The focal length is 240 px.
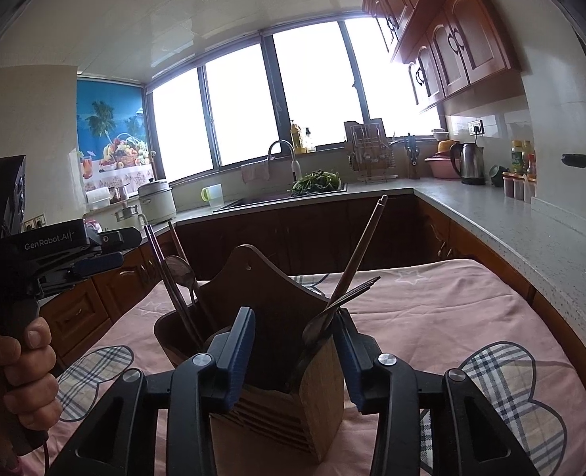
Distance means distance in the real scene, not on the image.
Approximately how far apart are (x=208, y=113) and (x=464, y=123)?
2081 millimetres

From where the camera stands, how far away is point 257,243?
54.60 inches

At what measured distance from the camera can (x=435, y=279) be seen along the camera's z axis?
395 mm

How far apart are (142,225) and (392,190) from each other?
5.123ft

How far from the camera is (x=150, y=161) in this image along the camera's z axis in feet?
6.835

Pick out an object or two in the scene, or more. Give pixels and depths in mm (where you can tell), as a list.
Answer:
- fork [345, 299]
- holder [318, 390]: 129 mm
- tall pointed back board [254, 280]: 184 mm
- table [444, 319]: 291 mm
- spoon [180, 270]: 208 mm

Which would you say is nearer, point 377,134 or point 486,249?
point 486,249

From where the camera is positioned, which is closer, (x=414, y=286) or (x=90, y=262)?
(x=90, y=262)

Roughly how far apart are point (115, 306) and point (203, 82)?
79.11 inches

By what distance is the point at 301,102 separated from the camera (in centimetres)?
176.7

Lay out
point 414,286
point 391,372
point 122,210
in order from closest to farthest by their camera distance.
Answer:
point 391,372, point 414,286, point 122,210

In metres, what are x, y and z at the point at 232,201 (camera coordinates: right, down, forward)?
(-0.456, -0.276, 1.787)

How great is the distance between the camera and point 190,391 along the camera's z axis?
0.058m

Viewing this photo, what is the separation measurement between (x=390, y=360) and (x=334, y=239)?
1222 millimetres

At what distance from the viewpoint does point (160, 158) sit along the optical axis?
2.144m

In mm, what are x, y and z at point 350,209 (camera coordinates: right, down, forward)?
(289, -145, 1207)

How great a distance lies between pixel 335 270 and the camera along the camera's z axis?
133.7 cm

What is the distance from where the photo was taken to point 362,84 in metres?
1.603
